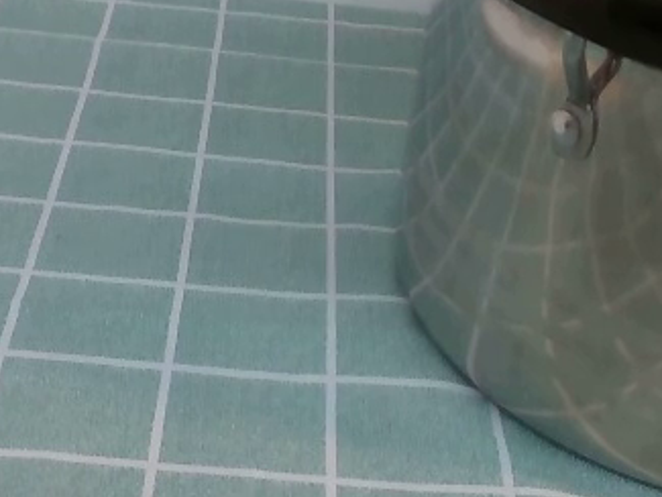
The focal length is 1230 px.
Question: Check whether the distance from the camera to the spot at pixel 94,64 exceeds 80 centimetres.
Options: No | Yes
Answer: No

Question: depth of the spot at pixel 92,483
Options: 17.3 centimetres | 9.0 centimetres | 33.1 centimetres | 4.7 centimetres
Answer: 33.1 centimetres

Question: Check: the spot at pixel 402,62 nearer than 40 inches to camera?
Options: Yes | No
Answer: Yes

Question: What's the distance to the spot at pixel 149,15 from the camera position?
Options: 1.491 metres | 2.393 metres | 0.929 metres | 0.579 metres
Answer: 0.579 metres

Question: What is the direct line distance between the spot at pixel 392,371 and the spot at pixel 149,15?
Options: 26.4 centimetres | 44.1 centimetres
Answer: 26.4 centimetres

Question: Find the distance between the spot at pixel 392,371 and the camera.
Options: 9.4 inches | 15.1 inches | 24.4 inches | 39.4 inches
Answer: 15.1 inches

